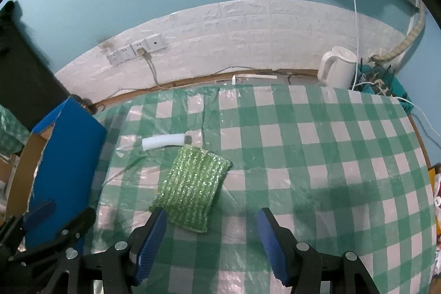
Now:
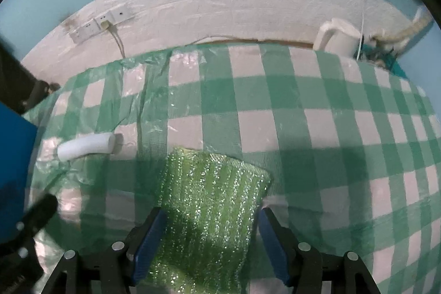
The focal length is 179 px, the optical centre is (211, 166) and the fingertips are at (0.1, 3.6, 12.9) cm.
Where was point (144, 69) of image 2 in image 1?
[202, 97]
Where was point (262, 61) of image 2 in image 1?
[273, 96]
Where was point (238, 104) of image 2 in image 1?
[259, 121]
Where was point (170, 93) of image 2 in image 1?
[220, 114]
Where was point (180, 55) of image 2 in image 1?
[225, 91]
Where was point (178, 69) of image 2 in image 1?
[224, 100]
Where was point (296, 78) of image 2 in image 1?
[293, 105]
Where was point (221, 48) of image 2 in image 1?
[249, 87]
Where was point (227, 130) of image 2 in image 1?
[254, 135]
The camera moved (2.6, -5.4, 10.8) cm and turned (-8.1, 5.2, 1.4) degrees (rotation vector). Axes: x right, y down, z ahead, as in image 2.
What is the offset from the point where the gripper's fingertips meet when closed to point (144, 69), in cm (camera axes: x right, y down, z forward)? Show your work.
Match in image 1: (202, 97)
Lens distortion: too large to triangulate
Depth by eye ≈ 15.7 cm
Right of the camera ≈ -6.9 cm
Down from the camera ≈ -10.1 cm
Offset = (right, down, depth) - fingertips = (-6.9, -10.1, 15.7) - (0.1, 3.6, 12.9) = (-7.0, -13.7, 2.8) cm
Between the fingers? no
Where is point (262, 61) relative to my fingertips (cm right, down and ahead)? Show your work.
Match in image 1: (273, 96)
Lens distortion: too large to triangulate
Depth by eye ≈ 14.3 cm
Right of the camera ≈ 4.9 cm
Down from the camera ≈ -9.9 cm
Offset = (right, down, depth) - fingertips = (4.9, -9.9, 14.3) - (0.1, 3.6, 12.9) = (4.8, -13.5, 1.4) cm
Between the fingers? no
